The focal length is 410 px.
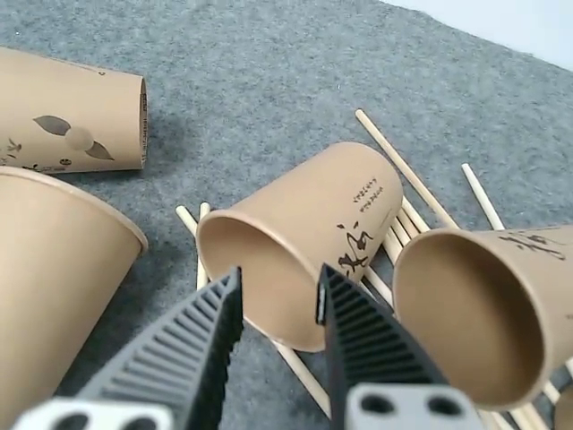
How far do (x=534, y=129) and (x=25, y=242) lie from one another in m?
0.323

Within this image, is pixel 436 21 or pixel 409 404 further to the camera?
pixel 436 21

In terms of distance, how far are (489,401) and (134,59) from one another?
10.99 inches

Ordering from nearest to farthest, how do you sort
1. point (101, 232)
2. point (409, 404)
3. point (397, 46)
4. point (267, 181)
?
point (409, 404), point (101, 232), point (267, 181), point (397, 46)

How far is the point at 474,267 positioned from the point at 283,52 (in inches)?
8.30

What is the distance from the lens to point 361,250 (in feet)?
0.509

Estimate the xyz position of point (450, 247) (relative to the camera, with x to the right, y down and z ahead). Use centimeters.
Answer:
(6.8, 1.4, 16.1)

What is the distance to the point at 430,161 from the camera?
0.268m

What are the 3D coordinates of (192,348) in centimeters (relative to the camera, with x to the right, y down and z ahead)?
(-1.9, 3.0, 9.0)

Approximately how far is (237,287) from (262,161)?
0.139 m

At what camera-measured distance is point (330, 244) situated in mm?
143

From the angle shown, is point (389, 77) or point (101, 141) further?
point (389, 77)

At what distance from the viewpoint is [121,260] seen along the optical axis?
15.4 cm

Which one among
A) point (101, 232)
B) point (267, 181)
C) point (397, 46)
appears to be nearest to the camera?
point (101, 232)

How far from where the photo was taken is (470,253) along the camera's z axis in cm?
16.6

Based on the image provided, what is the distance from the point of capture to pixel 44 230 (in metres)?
0.133

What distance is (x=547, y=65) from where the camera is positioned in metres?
0.340

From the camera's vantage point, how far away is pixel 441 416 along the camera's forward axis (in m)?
0.071

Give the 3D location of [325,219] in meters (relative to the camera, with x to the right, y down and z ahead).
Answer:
(0.017, 0.003, 0.149)

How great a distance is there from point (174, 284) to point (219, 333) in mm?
104

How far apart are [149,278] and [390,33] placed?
271 mm

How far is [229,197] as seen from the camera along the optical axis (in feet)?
0.746

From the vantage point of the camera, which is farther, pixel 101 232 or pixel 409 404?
pixel 101 232
